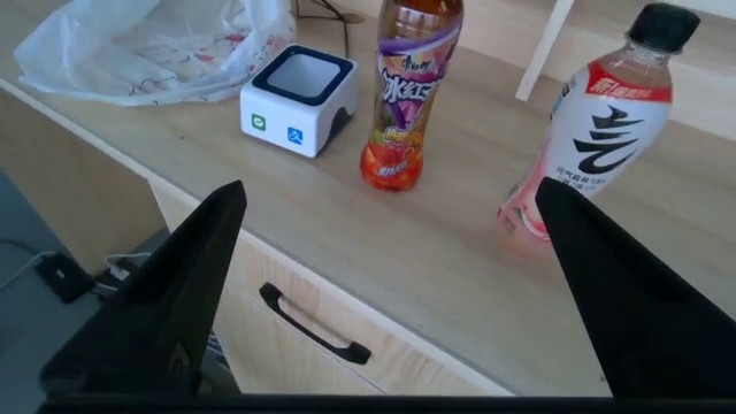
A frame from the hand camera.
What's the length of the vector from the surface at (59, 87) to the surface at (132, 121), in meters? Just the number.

0.089

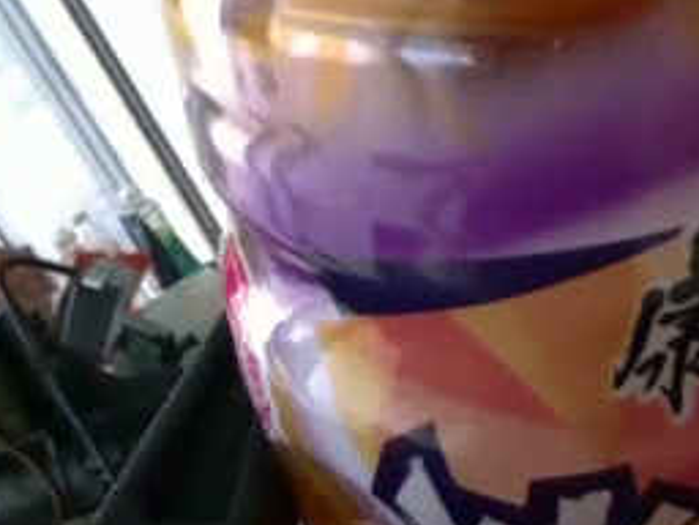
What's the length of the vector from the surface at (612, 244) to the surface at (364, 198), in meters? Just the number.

0.017

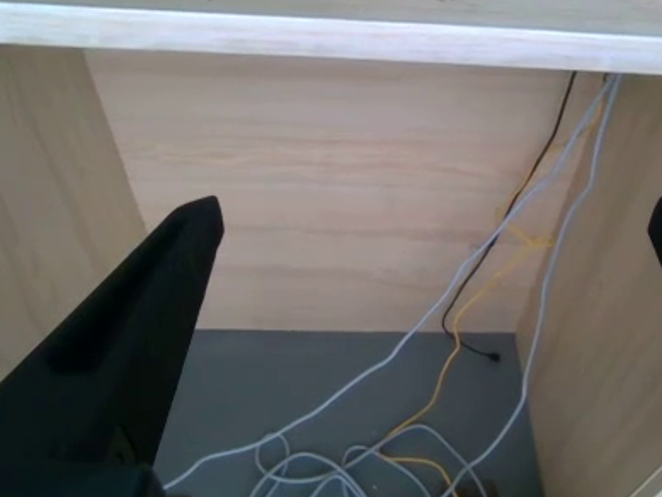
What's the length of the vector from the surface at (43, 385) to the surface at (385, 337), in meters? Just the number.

1.134

